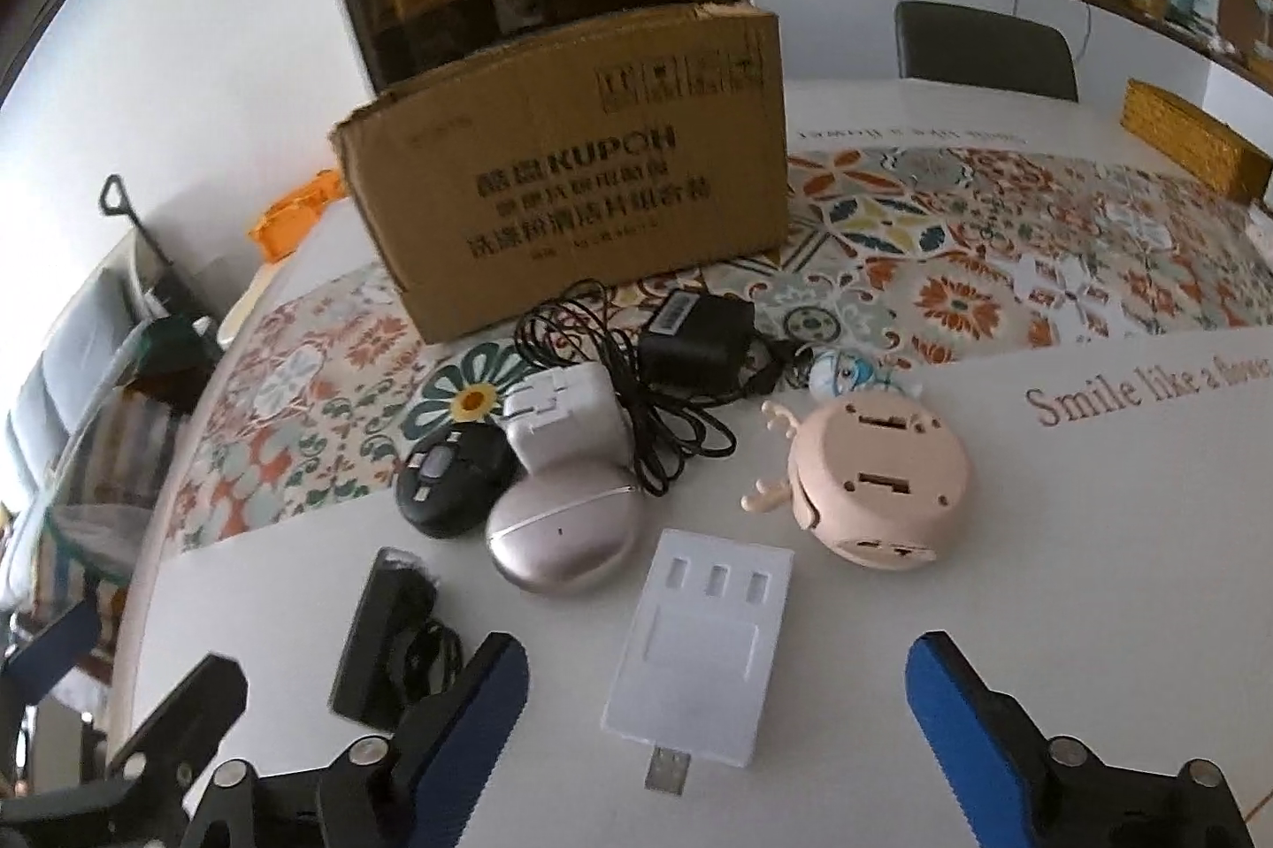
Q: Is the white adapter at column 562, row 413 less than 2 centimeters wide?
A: no
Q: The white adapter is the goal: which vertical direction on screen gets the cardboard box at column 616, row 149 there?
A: down
